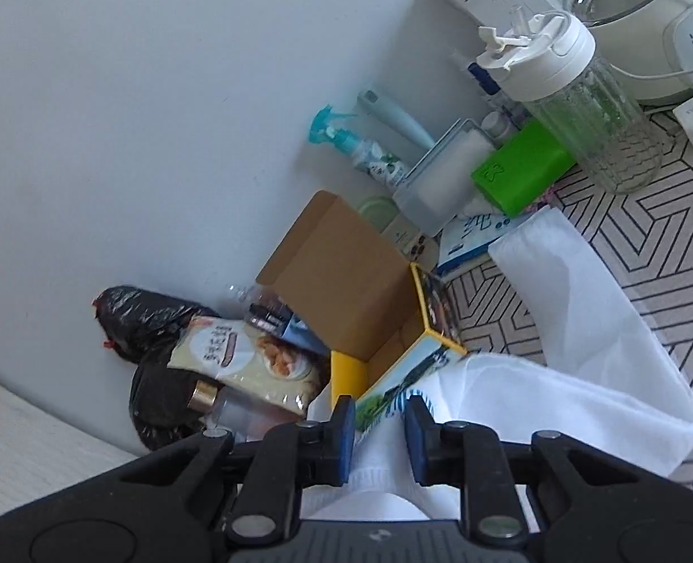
How far off is the spot at pixel column 293, row 370 from whoever took this picture (mm)?
567
Estimate the distance from the camera to the spot at pixel column 485, row 184. (Unit: mm)
381
Depth reading at the spot at pixel column 187, row 154 (mm)?
526
Quick one: depth of the spot at pixel column 353, row 321 (mm)?
505
What's the depth of the spot at pixel column 617, row 328 in this frame (mm)?
250
distance camera the spot at pixel column 217, row 244
(Unit: mm)
618
So how far away from us is the spot at pixel column 87, row 18 in this picture (mm)?
388
Could you work out the distance between the spot at pixel column 617, row 328 and the spot at pixel column 353, row 321 (mm)?
313
